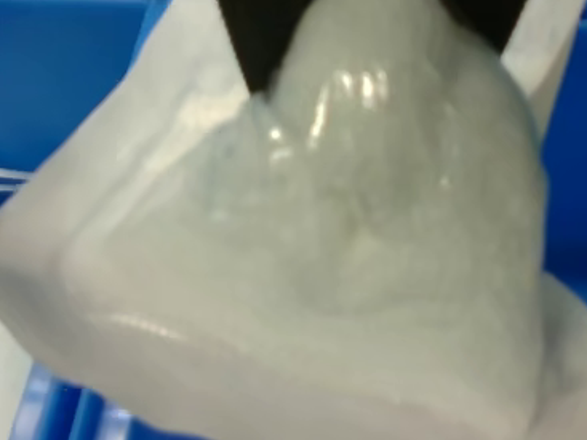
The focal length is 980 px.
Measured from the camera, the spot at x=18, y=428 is 0.21 meters away.
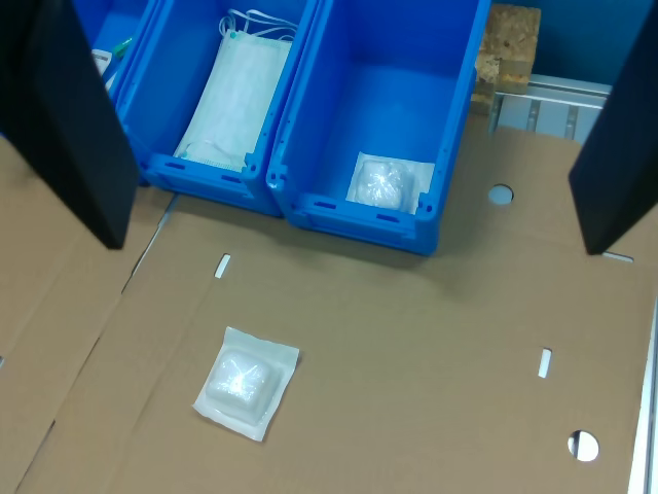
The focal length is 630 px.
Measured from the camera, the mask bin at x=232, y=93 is 0.69 meters away.
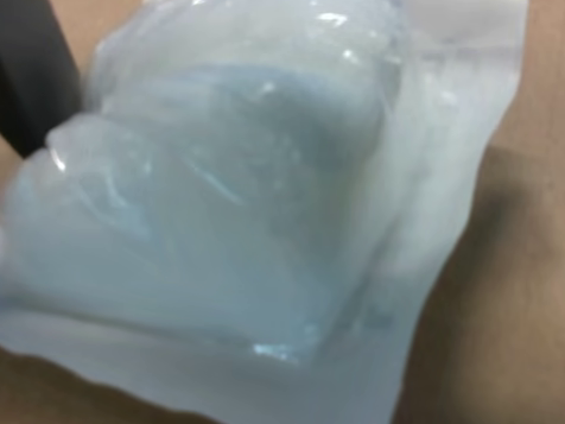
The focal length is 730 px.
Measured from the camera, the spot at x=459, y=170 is 0.12 meters away.
